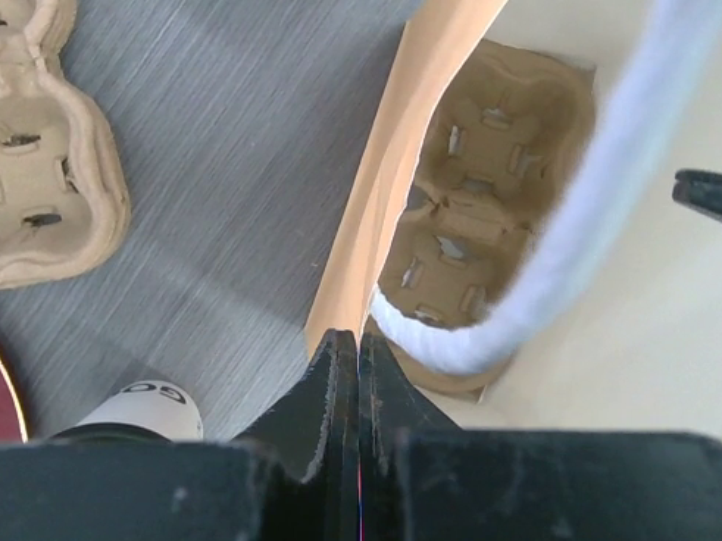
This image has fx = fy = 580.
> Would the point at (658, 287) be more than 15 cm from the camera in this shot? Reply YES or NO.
YES
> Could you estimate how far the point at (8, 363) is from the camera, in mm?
358
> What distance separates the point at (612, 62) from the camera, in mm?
317
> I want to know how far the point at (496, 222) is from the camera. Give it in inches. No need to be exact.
13
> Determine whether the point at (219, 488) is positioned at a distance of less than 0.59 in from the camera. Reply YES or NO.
NO
